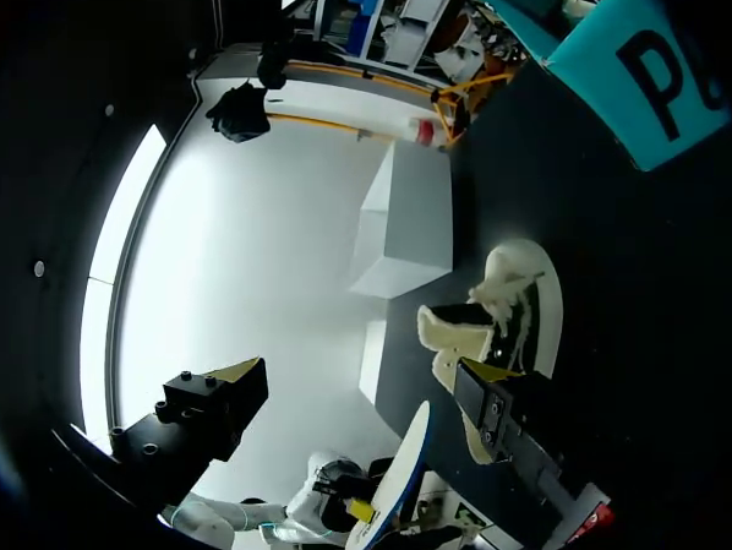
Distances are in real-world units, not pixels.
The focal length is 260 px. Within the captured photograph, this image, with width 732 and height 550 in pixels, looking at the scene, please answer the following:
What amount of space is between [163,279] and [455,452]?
77.15 inches

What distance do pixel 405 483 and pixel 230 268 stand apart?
168.5 centimetres

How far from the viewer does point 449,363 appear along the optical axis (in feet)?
0.88

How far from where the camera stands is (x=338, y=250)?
175.1 centimetres

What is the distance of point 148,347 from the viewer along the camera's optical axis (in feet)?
4.32

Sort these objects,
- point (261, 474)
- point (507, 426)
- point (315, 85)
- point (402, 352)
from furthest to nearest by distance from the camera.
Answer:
point (315, 85) → point (261, 474) → point (402, 352) → point (507, 426)

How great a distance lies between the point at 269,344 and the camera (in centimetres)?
153.6

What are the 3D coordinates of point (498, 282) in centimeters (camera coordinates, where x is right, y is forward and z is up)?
(12.9, 22.8, -0.7)

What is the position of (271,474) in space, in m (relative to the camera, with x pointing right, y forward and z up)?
(-0.665, 1.333, -1.418)

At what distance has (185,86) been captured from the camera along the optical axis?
1423mm

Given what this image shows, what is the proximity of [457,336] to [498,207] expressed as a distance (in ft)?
0.73

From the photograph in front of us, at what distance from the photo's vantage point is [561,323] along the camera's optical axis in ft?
0.68

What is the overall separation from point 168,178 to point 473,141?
220.9 centimetres

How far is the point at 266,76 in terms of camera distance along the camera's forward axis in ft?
4.60

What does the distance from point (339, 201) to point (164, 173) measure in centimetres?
154.8

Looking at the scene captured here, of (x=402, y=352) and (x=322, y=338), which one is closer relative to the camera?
(x=402, y=352)

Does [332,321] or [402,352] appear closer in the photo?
[402,352]

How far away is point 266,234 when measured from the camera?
5.457 feet

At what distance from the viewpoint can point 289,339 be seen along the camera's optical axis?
156.9 cm

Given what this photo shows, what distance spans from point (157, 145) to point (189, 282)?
43.16 inches

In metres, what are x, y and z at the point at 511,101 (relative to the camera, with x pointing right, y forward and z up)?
(0.249, 0.315, 0.296)

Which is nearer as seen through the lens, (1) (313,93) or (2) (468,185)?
(2) (468,185)

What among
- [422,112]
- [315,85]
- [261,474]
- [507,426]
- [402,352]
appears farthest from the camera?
[422,112]
